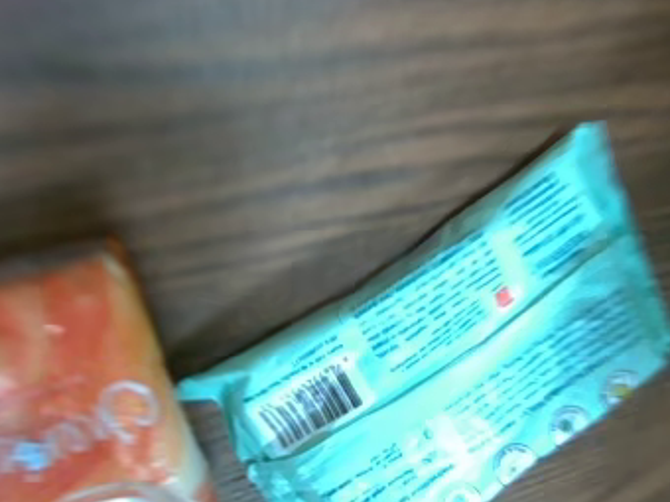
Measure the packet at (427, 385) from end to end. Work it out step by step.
True size ≈ 12.5 cm
Edges: (263, 492), (640, 248)
Apparent size = √((640 - 263)² + (492 - 248)²) = 449 px
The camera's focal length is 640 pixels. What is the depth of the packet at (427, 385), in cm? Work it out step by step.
Depth = focal length × true size / apparent size = 640 × 12.5 / 449 = 17.8 cm
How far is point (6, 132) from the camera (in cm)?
14.0
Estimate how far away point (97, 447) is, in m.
0.14
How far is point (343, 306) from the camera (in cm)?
16.2
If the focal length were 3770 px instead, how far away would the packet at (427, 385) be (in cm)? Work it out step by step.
Depth = focal length × true size / apparent size = 3770 × 12.5 / 449 = 105.0 cm
